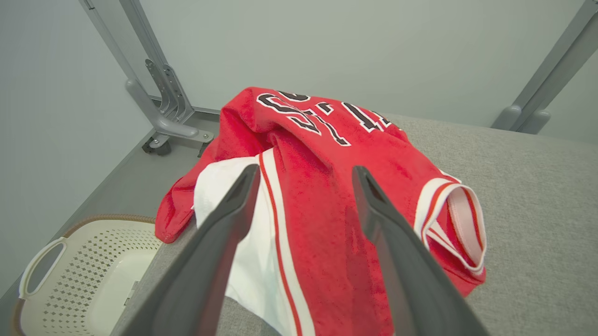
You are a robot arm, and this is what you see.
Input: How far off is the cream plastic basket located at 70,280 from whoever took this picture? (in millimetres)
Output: Approx. 442 mm.
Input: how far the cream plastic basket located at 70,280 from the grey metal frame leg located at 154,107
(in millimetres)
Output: Approx. 507 mm.
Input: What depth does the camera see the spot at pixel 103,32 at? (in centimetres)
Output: Approx. 54.5 cm.
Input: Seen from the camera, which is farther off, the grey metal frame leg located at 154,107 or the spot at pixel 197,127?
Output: The spot at pixel 197,127.
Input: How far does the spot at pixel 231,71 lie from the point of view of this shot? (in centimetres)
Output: Approx. 67.9 cm.
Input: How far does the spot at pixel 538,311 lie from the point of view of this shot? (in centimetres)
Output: Approx. 15.7 cm.
